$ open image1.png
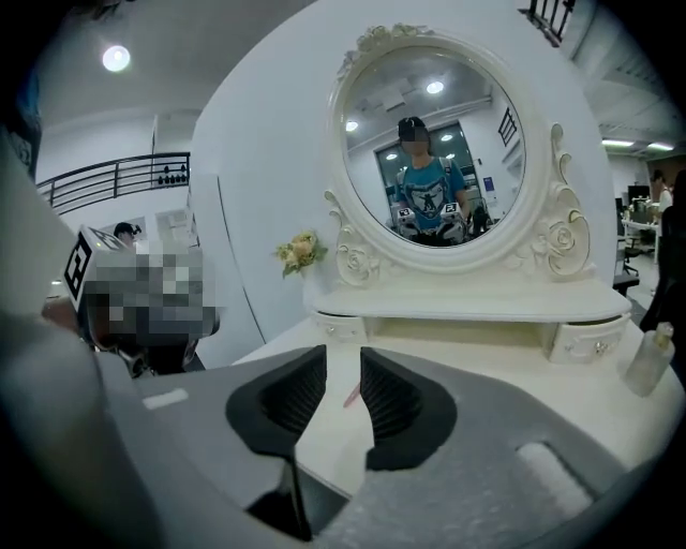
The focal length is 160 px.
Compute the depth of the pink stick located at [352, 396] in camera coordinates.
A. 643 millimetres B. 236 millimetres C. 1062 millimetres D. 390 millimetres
B
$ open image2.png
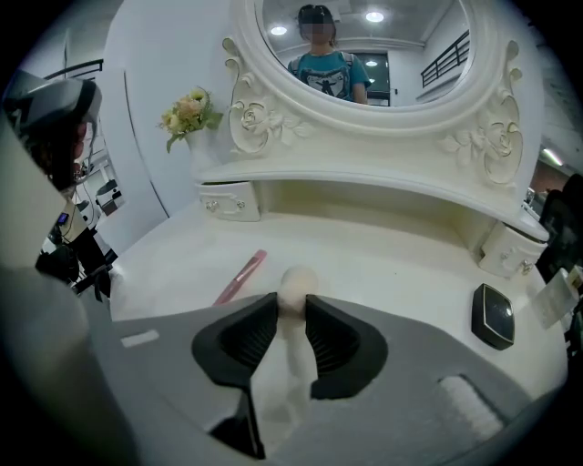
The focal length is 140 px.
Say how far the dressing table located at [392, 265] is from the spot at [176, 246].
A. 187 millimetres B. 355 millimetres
B
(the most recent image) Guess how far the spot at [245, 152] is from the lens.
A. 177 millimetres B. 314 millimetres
B
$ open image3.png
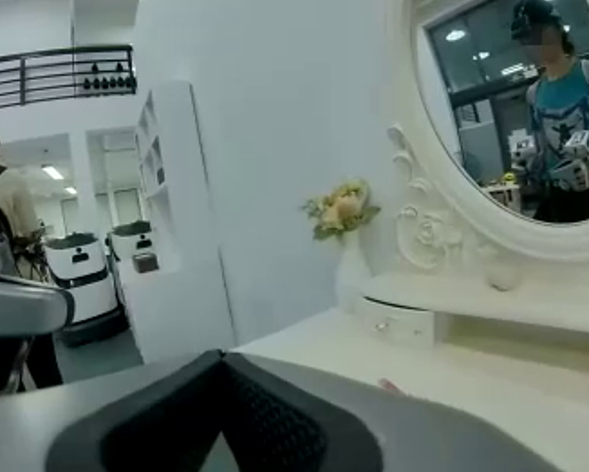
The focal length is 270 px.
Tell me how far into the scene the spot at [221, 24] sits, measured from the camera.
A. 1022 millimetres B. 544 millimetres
A
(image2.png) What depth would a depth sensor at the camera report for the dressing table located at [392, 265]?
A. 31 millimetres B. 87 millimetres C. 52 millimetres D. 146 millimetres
D
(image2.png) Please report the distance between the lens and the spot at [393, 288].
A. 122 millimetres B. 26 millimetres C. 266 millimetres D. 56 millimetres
A
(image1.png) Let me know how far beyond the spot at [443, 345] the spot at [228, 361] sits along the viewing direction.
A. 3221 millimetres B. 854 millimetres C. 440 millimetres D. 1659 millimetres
B
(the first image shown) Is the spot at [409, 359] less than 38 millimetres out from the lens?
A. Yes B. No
B
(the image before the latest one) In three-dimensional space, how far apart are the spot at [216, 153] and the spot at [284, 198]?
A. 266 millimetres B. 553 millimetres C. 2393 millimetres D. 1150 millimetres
A
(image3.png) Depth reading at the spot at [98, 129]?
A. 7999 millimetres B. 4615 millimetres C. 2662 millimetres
C
